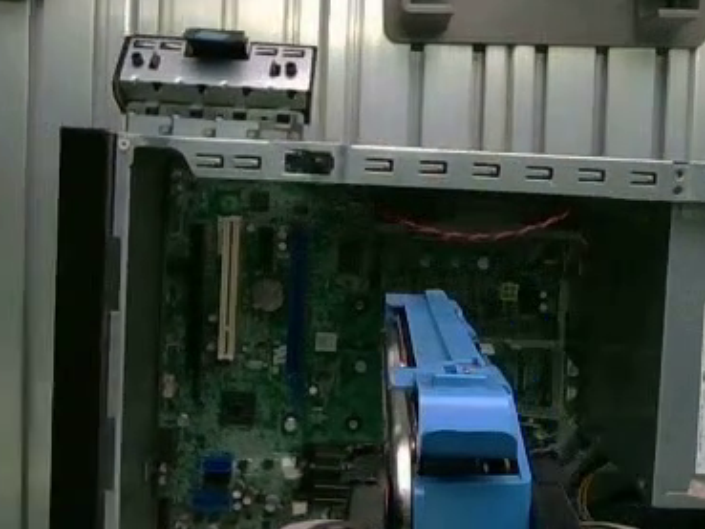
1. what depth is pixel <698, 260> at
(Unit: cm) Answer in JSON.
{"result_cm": 32.4}
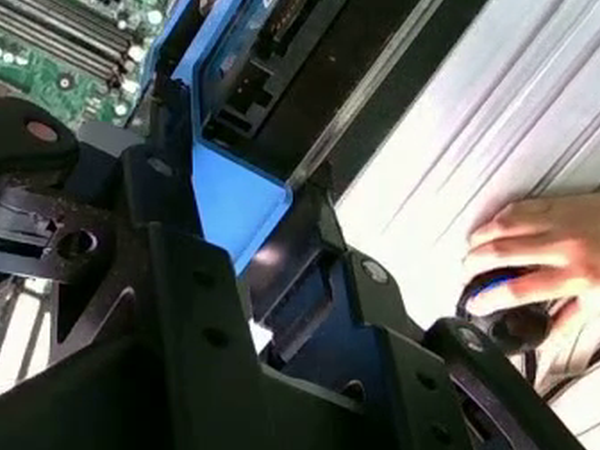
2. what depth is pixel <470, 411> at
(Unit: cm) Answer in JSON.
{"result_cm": 11.9}
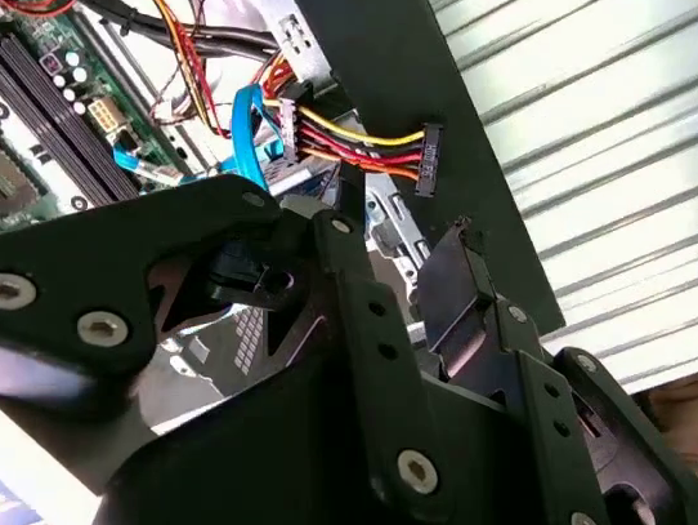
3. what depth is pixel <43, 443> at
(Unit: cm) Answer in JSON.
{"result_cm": 6.1}
